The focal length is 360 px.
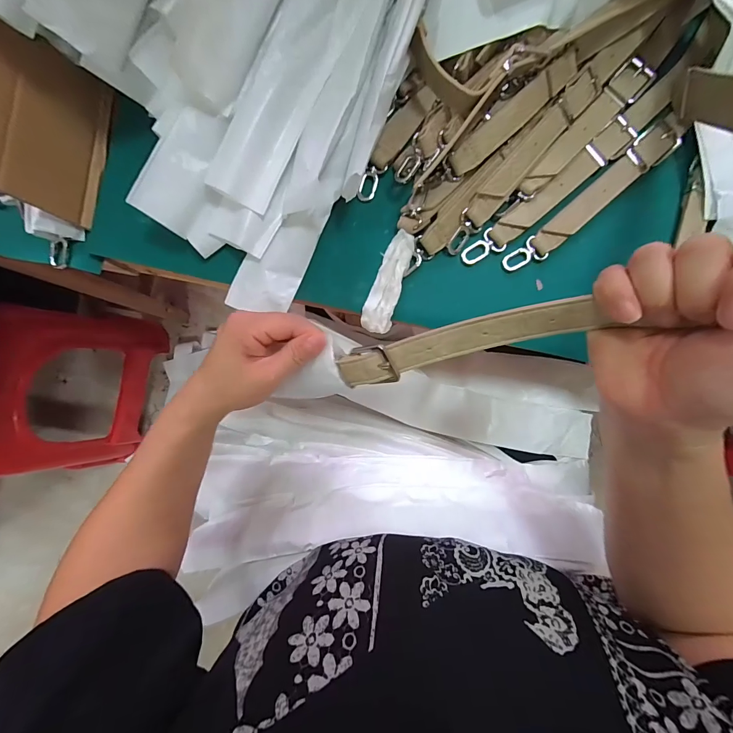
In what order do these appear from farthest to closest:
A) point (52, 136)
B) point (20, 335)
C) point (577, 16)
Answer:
point (20, 335)
point (577, 16)
point (52, 136)

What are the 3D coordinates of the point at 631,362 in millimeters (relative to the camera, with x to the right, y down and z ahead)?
(141, -2, 192)

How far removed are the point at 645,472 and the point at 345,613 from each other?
0.20 metres

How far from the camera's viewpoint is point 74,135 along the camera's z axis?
324 mm

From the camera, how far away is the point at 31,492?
3.573 feet

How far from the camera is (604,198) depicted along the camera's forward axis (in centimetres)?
35.7

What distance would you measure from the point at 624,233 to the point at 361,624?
1.357 feet

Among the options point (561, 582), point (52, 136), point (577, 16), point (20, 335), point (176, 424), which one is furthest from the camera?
point (20, 335)

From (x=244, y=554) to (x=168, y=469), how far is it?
0.454ft

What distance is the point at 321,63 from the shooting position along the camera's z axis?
30.7 centimetres

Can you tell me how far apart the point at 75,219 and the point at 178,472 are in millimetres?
254

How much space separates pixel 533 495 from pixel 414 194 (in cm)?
32.7

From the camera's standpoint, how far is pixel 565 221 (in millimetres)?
353

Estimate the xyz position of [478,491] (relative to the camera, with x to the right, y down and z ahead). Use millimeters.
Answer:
(112, 125, 360)

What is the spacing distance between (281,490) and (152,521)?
0.404 feet

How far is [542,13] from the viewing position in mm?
325

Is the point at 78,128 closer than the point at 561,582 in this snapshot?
No

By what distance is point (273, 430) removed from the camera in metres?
0.45

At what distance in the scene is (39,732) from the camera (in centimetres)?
16.9

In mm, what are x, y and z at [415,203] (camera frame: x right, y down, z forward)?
(46, -155, 342)

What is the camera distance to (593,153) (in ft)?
1.17

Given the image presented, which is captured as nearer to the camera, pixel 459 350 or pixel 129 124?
pixel 459 350

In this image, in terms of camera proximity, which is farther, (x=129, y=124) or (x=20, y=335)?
(x=20, y=335)
